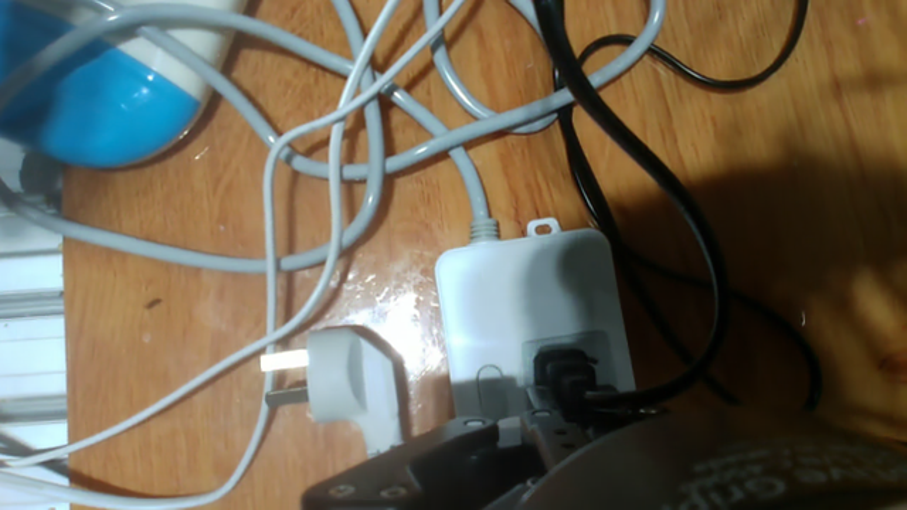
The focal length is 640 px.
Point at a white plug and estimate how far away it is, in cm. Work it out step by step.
Position in the image: (350, 391)
Endpoints: (320, 421), (363, 337)
Span in the image = √((363 − 320)² + (421 − 337)²) = 94 px
True span ≈ 3.5 cm
Distance from the camera = focal length × true span ÷ span in the image = 640 × 3.5 ÷ 94 = 23.8 cm
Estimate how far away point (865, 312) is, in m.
0.276
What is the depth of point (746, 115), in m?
0.284
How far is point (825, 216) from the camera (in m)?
0.280
